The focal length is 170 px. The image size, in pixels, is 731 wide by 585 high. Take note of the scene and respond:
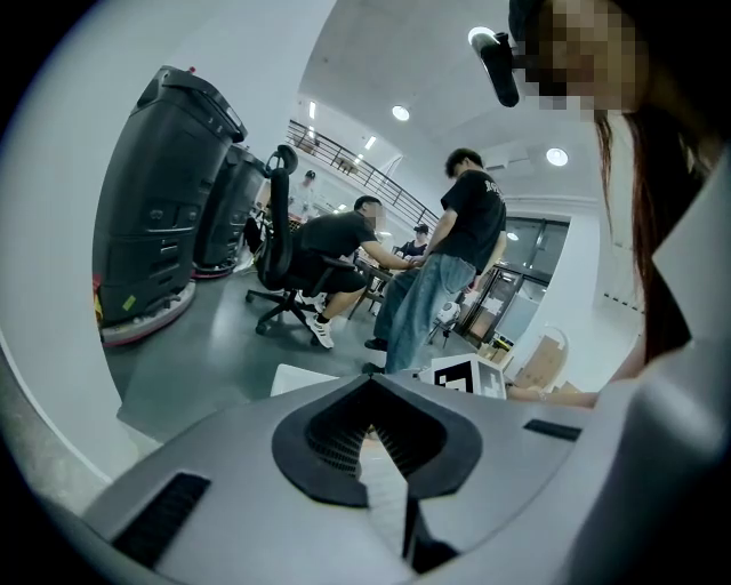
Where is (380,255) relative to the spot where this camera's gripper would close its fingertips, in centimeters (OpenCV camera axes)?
(7.1, -24.9, 89.2)

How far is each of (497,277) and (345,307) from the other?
5298mm

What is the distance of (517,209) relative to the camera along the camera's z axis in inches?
156.12

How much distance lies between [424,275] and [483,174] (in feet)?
2.340

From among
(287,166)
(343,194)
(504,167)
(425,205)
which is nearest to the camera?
(287,166)

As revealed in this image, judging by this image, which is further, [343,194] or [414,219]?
[414,219]

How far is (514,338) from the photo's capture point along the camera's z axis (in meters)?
3.471

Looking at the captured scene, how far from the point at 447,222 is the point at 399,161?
6.026 m

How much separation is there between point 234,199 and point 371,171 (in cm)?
561.9

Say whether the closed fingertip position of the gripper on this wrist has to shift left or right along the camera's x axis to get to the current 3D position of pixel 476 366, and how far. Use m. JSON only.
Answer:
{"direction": "right", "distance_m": 0.098}

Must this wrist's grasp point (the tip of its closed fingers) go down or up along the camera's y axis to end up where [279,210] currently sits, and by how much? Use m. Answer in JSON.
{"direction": "up", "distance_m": 0.457}

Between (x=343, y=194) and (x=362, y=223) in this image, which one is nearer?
(x=362, y=223)

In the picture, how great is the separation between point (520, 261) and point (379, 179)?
17.250 feet

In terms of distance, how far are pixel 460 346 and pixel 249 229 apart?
4272 mm

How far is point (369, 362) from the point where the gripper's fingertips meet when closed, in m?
1.310

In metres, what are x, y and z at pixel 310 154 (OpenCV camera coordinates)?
(-1.785, -4.167, 4.441)

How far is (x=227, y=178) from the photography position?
89.0cm

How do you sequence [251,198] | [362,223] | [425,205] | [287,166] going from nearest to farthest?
[287,166] → [362,223] → [251,198] → [425,205]

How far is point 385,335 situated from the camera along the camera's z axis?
1.293 m

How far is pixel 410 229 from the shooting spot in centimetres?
608.3

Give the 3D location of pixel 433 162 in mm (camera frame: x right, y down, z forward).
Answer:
(2359, -4510, 5167)

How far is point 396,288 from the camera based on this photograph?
123.0 cm

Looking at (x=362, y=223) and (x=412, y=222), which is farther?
(x=412, y=222)

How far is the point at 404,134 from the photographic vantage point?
459.7cm

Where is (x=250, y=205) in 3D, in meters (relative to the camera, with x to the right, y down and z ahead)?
(-1.025, -0.734, 1.262)

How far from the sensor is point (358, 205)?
121.8 cm

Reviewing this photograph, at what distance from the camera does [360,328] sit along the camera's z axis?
73.10 inches
